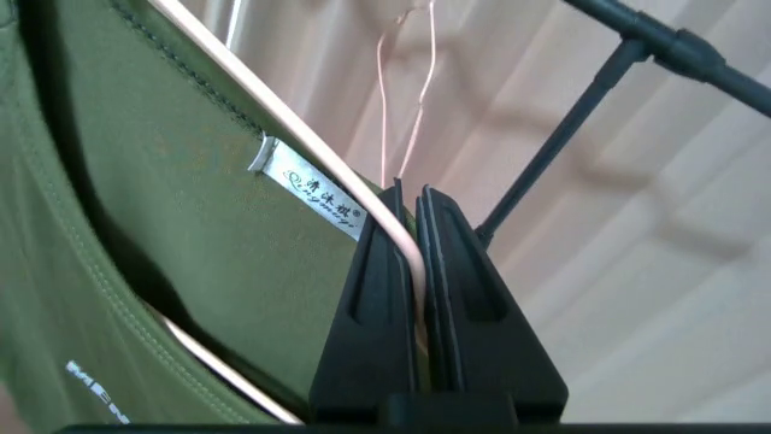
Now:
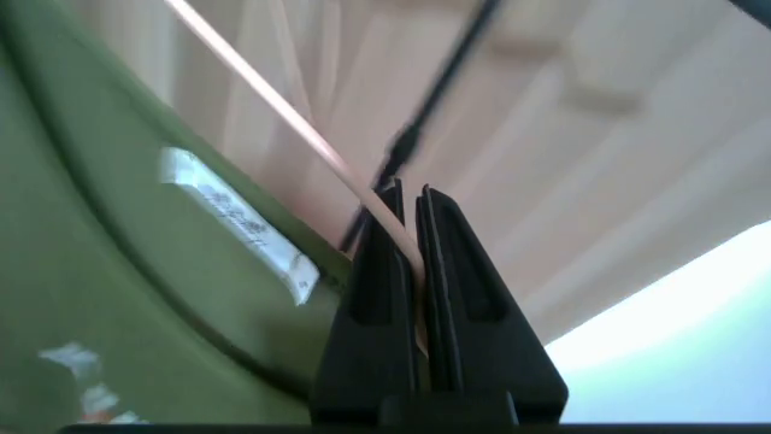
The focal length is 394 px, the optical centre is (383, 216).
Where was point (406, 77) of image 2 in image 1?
[490, 189]
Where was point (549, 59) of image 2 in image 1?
[640, 192]
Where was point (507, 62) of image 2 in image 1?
[594, 188]
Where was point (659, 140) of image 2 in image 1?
out of view
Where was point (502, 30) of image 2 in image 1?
[593, 160]
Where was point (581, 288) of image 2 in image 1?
out of view
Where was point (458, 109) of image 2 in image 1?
[539, 226]
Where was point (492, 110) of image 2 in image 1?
[574, 233]
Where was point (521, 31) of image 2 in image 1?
[610, 162]
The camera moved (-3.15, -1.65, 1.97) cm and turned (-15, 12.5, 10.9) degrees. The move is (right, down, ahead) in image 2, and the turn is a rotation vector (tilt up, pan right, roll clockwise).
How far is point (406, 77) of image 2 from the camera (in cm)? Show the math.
Match in image 1: (490, 189)
Lens distortion: small
Without the rotation = (490, 189) rotated by (15, -12.5, -10.9) degrees = (388, 71)
Shift in x = 388 - 406 = -18 px
Pixels from centre = 388 - 383 = 5 px
Depth = (focal length * move right - pixels from centre * move ahead) / shift = (394 * (-3.15) - 5 * 1.97) / (-18) = (-1241.1 - 9.85) / (-18) = -1250.95 / (-18) = 69.5 cm
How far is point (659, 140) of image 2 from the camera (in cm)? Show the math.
Match in image 1: out of view, so can't triangulate
Estimated depth ~ 68.2 cm
